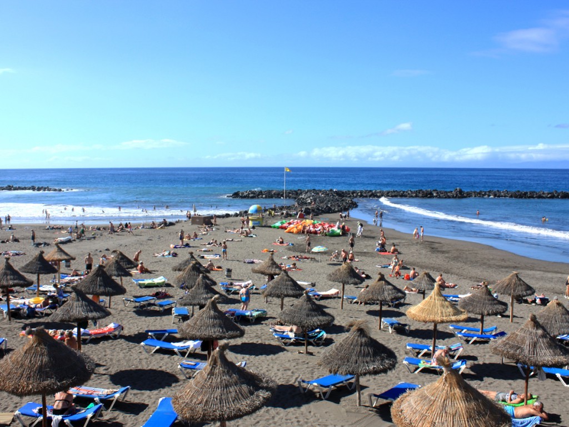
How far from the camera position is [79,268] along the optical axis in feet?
77.8

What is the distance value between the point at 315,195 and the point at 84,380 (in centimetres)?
6339

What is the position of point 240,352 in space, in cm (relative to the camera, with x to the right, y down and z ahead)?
(-120, 383, 1267)

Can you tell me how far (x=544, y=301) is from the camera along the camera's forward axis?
17.8 m

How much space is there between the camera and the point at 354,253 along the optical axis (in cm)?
2877

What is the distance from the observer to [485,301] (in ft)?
44.1

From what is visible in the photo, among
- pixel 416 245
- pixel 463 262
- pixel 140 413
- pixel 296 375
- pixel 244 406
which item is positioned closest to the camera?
pixel 244 406

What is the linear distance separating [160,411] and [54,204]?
6386 cm

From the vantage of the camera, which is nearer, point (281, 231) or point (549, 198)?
point (281, 231)

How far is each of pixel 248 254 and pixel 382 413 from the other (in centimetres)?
1896

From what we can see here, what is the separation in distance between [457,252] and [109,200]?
192 ft

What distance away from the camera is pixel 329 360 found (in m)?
9.44

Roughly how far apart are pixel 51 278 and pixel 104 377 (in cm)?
1260

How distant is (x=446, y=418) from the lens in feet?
20.9

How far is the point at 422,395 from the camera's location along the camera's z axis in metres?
6.79

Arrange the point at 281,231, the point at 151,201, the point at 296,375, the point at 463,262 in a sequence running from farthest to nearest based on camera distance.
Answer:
1. the point at 151,201
2. the point at 281,231
3. the point at 463,262
4. the point at 296,375

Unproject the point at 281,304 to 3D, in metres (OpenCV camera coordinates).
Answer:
(-0.09, 3.19, 16.03)

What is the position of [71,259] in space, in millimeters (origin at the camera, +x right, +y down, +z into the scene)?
(-9660, 2078, 20812)

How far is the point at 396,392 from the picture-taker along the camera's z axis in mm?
9508

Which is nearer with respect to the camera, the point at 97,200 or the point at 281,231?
the point at 281,231

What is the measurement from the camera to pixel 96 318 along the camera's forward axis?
11945 millimetres

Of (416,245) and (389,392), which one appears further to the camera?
(416,245)

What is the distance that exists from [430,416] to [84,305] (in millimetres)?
9129
